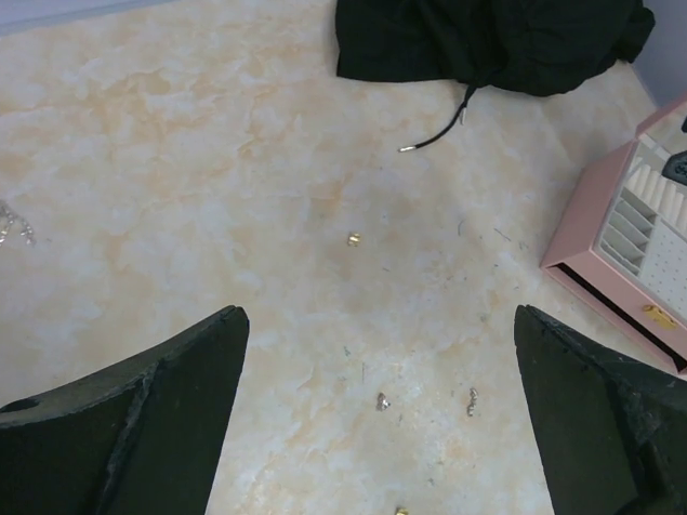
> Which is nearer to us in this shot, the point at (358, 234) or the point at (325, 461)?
The point at (325, 461)
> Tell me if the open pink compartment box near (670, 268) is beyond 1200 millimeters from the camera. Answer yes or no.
No
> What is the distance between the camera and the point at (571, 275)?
524 millimeters
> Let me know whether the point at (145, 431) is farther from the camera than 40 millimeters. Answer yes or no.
Yes
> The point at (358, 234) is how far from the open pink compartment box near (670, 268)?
343 millimeters
